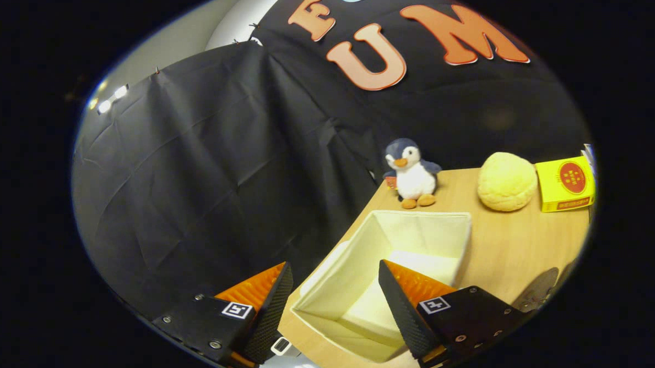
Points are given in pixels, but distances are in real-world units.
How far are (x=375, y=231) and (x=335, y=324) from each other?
0.767ft

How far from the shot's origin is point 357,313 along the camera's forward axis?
10.81 inches

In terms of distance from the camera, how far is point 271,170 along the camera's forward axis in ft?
2.592

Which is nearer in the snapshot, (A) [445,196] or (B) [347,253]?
(B) [347,253]

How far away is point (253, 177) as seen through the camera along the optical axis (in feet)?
2.468

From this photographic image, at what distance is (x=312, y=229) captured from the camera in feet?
2.823

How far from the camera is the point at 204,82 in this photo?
63.7 cm

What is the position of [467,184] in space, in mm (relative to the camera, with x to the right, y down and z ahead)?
(416, -3, 420)

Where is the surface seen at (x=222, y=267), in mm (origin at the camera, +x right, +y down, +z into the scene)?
(-476, 420, 632)

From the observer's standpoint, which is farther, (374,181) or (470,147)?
(374,181)

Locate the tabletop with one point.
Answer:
[504, 249]

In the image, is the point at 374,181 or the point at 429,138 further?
the point at 374,181

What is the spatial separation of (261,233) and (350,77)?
0.875m

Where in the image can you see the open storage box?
(416, 227)

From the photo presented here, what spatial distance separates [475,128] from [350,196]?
0.735 meters

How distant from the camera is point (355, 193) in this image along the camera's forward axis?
99.2 cm

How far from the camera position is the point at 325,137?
2.944 ft

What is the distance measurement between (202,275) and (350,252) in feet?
2.465

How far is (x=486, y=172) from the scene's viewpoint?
29.5 centimetres
